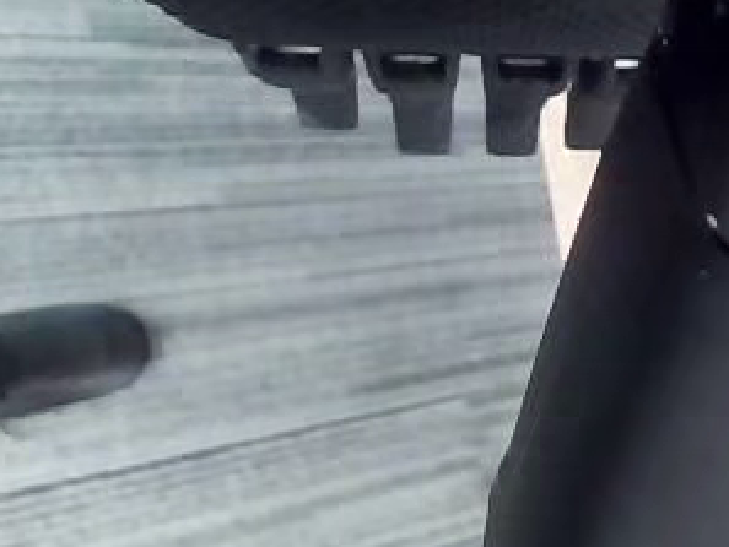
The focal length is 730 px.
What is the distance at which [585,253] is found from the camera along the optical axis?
0.166 ft

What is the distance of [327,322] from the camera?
0.633m

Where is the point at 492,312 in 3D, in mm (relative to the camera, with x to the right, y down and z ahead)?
(116, 36, 671)

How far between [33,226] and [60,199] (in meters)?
0.026

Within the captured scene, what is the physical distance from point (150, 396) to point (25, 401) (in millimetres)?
77

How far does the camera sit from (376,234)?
0.653m

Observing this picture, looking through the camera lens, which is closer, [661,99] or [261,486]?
[661,99]

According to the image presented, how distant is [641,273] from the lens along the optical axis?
0.043m

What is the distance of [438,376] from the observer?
2.138 ft

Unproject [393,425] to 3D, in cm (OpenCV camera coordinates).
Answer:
(2.5, 12.9, 63.7)

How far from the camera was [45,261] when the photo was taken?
591mm

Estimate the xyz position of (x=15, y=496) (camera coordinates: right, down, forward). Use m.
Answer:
(-0.231, 0.152, 0.572)

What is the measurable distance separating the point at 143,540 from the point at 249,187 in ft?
0.901

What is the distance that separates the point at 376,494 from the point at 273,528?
0.083 m

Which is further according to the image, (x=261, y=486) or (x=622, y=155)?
(x=261, y=486)

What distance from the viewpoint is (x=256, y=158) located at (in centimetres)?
63.5

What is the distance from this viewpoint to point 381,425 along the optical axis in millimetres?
635

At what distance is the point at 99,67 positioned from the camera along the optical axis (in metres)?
0.614

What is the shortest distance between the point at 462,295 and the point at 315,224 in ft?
0.472

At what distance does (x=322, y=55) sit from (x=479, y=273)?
569mm
